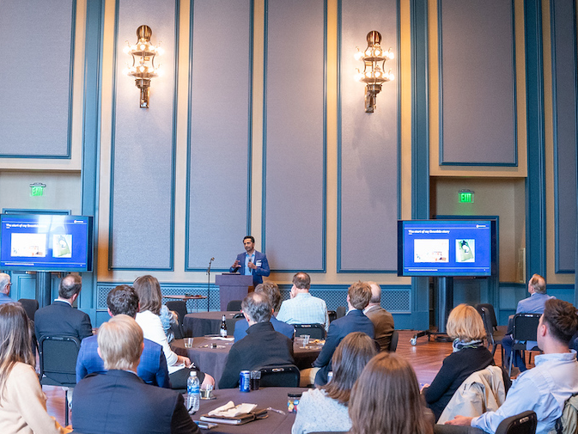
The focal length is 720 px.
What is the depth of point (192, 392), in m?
3.367
